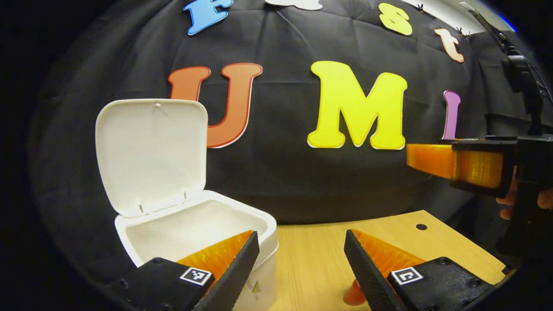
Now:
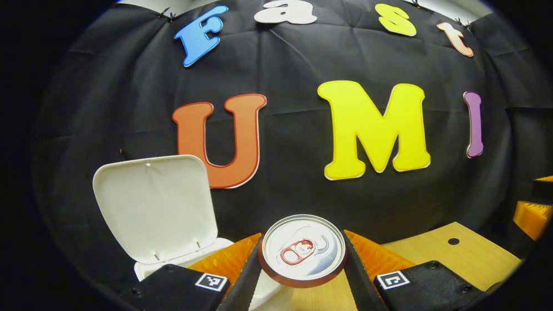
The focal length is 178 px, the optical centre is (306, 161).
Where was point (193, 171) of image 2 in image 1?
[196, 119]
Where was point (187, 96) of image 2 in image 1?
[186, 61]
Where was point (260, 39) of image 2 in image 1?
[266, 18]
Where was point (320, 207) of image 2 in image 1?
[300, 173]
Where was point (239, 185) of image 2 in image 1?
[224, 146]
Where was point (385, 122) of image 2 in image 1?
[367, 103]
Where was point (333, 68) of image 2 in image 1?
[328, 50]
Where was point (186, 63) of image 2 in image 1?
[190, 32]
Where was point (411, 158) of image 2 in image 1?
[387, 138]
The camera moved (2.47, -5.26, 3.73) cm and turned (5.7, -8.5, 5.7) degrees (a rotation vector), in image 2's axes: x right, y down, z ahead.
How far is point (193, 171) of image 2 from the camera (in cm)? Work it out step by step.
Same point in image 1: (196, 119)
Lens distortion: too large to triangulate
Depth ≈ 23.1 cm
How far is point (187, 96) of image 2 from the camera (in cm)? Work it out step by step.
Same point in image 1: (186, 61)
Lens distortion: too large to triangulate
Depth ≈ 44.4 cm
